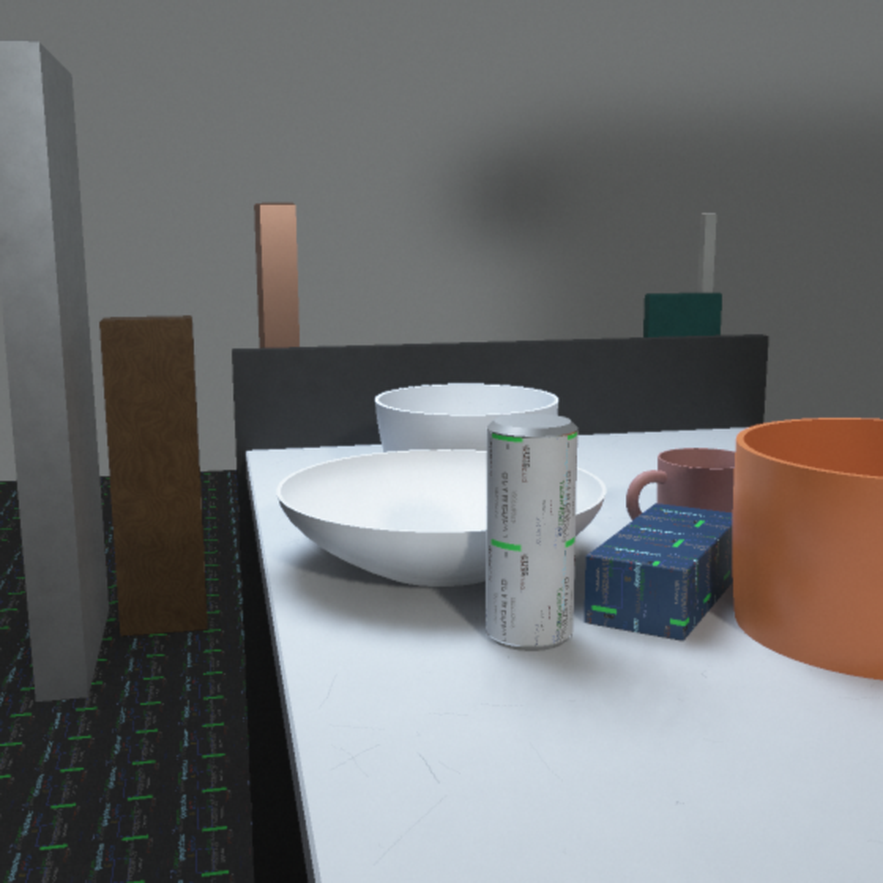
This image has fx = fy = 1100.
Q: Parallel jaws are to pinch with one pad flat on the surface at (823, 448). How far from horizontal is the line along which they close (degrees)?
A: 0°
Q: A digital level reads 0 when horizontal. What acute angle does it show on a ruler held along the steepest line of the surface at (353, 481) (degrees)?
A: 52°
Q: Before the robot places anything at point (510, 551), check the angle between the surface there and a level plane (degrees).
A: 90°
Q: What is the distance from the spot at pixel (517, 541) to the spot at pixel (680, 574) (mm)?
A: 103 millimetres
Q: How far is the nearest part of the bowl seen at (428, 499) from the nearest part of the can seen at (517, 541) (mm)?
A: 4 millimetres
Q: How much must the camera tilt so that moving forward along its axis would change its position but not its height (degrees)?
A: 12°
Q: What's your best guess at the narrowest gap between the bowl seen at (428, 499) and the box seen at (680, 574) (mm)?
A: 20 millimetres
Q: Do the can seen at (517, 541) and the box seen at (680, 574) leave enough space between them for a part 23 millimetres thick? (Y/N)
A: N
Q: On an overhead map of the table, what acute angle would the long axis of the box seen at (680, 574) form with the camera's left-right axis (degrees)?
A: 62°
